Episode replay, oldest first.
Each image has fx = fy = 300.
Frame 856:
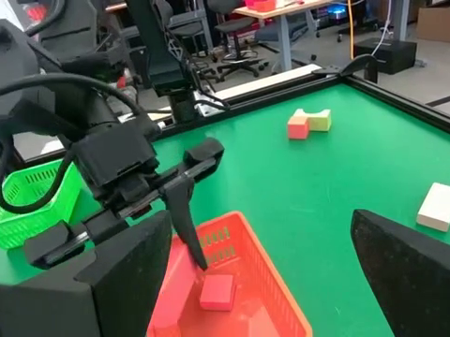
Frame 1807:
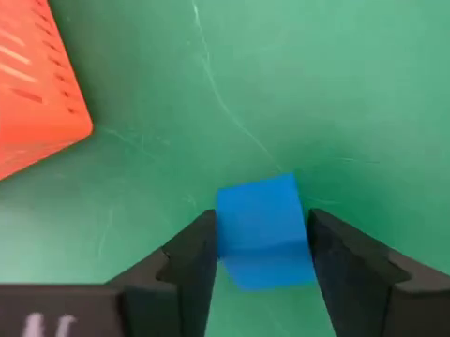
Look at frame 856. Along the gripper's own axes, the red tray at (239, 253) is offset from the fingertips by 0.1 cm left, 14.7 cm down and 18.1 cm forward.
